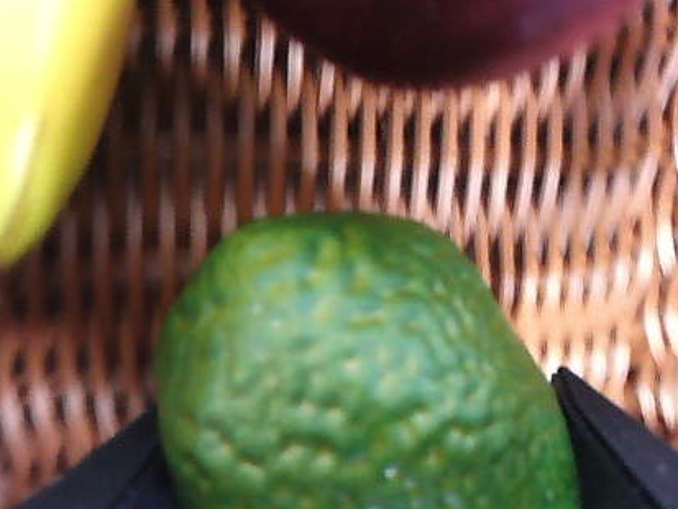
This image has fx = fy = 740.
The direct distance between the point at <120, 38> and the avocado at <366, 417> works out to 2.6 inches.
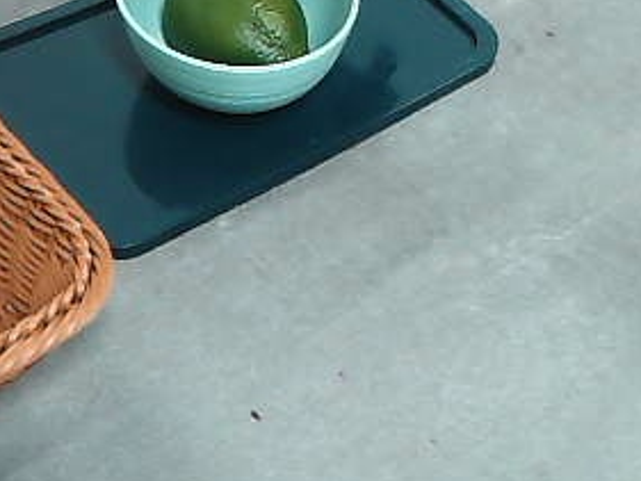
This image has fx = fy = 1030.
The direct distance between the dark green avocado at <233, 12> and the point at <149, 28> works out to 1.9 inches.
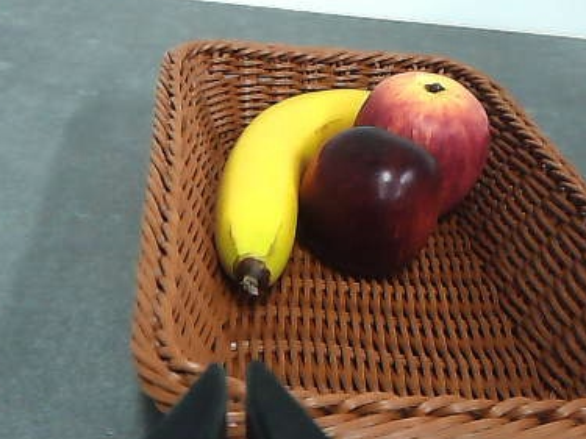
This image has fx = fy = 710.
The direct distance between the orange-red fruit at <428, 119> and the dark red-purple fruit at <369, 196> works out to 2.5 inches.
